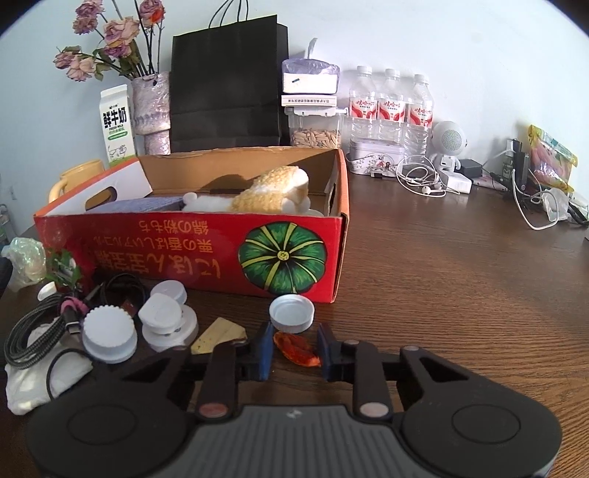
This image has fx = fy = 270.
Q: What distance separates the point at (407, 331) from the camera?
A: 179 millimeters
Q: What distance separates the point at (507, 374) from the camera?
A: 137 millimeters
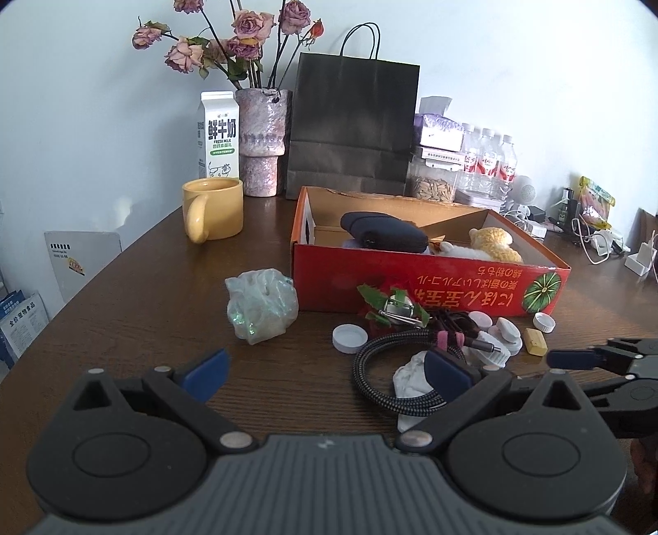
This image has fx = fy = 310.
Q: What distance separates the point at (430, 298) from the camera?
A: 294 millimeters
Q: What distance separates the point at (294, 183) from the camera?
A: 636 millimeters
